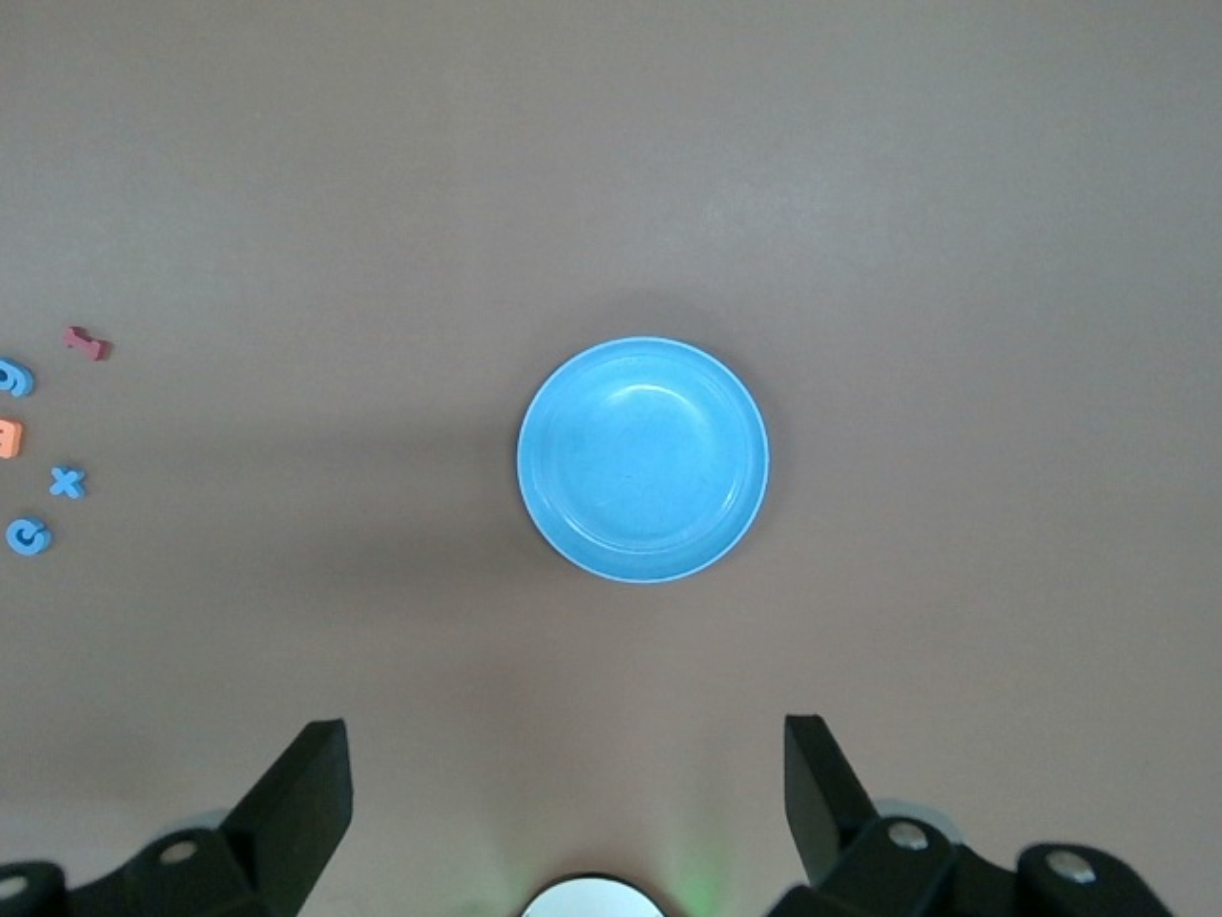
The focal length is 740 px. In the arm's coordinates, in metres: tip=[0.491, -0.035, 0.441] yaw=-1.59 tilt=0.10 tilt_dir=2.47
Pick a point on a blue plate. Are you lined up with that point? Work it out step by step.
Blue plate: at (642, 444)
Going straight down, the gripper lands at: (629, 429)
Error right in the image ≈ 0.011 m
Error up in the image ≈ -0.013 m
Image right, in the arm's axes = (cos(yaw), sin(yaw)) = (cos(-1.59), sin(-1.59)) = (-0.019, -1.000)
Image up, in the arm's axes = (-sin(yaw), cos(yaw)) = (1.000, -0.019)
Move = error right * image right + error up * image up = 0.011 * (-0.019, -1.000) + (-0.013) * (1.000, -0.019) = (-0.013, -0.011) m
Target = tip + move = (0.491, -0.035) + (-0.013, -0.011) = (0.478, -0.046) m
Distance to move = sqrt((-0.013)^2 + (-0.011)^2) = 0.017 m
Lined up (within 0.02 m)? 0.017 < 0.02, so yes
